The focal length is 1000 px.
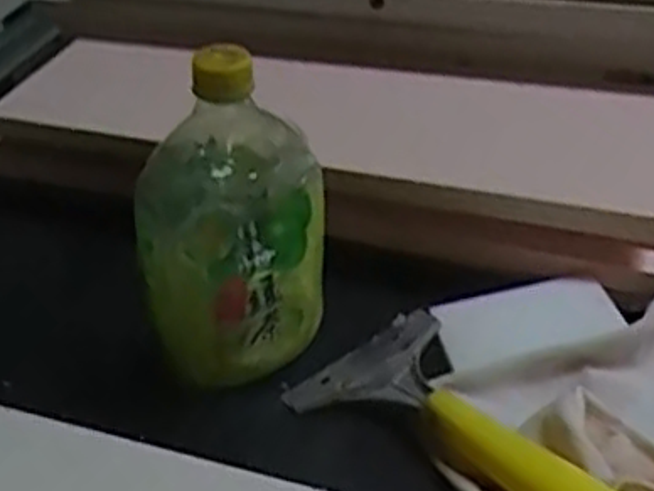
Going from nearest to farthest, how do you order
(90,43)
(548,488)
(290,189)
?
(548,488)
(290,189)
(90,43)

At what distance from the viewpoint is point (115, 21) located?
2.673 feet

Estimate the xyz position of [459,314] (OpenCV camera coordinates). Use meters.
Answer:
(0.077, 0.040, 0.590)

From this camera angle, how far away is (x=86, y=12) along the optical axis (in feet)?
2.653

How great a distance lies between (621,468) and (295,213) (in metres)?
0.208

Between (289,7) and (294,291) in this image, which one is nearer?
(294,291)

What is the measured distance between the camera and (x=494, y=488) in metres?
0.486

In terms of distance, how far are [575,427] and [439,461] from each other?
70 millimetres

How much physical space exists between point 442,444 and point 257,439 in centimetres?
10.8

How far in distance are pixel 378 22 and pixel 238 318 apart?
0.295 meters

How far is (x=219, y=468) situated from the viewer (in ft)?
1.521

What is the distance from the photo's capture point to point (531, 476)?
18.53 inches

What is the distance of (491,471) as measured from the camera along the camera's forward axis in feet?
1.602

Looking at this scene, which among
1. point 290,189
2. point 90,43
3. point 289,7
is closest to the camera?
point 290,189

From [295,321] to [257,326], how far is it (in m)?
0.027

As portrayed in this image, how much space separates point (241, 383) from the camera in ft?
1.860

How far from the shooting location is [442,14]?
0.759 meters

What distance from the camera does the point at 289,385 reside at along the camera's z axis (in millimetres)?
576

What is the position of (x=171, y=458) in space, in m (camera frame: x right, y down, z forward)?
(-0.073, 0.100, 0.467)

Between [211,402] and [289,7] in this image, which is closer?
[211,402]

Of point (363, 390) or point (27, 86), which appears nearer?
point (363, 390)

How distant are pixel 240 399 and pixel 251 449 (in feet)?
0.096

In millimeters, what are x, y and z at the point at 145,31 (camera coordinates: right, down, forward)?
(-150, -178, 821)
